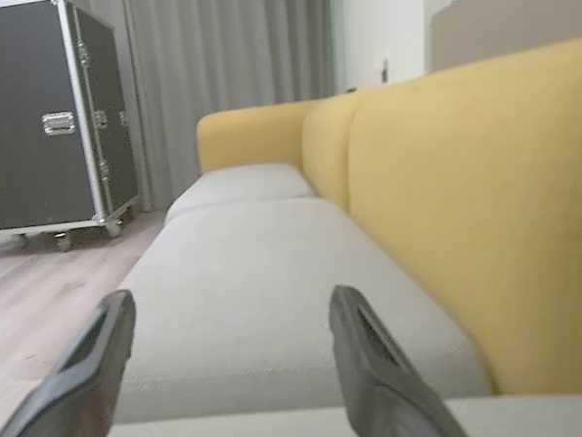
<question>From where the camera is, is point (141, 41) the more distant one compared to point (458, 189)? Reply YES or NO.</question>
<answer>YES.</answer>
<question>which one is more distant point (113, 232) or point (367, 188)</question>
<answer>Point (113, 232).</answer>
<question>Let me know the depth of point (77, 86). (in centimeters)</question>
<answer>Approx. 240 cm.</answer>
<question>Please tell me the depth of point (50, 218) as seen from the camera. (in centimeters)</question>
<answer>Approx. 250 cm.</answer>
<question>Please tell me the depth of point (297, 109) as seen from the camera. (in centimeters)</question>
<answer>Approx. 279 cm.</answer>
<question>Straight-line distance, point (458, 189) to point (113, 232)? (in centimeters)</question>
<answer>Approx. 237 cm.</answer>
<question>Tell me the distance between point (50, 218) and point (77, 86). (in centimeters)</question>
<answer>Approx. 71 cm.</answer>
